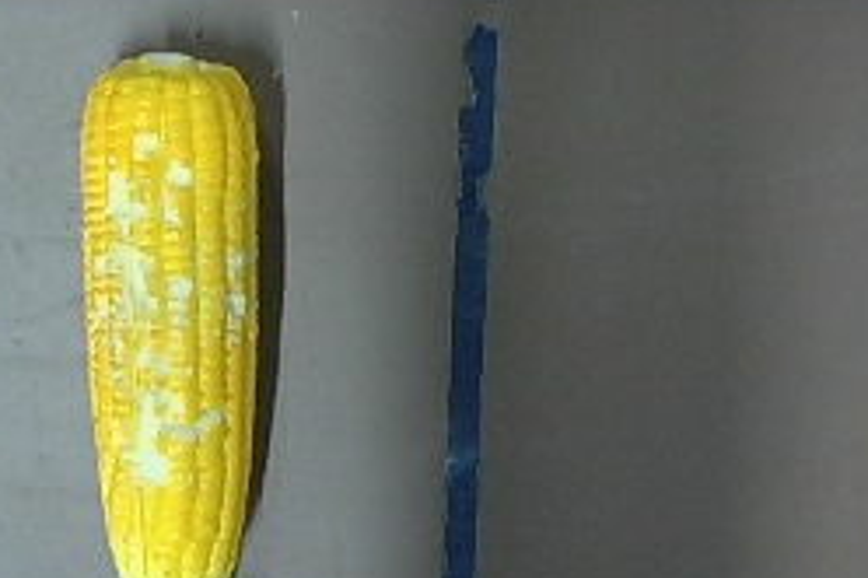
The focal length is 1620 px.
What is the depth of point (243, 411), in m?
0.521
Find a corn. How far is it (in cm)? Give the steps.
Location: (169, 138)
Opposite edges: (89, 362), (253, 362)
Size in pixels = 253 - 89 = 164 px
Real size: about 5.2 cm
Depth = focal length * real size / size in pixels = 1620 * 5.2 / 164 = 51.4 cm
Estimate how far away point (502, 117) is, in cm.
54.3
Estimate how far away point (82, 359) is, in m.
0.560
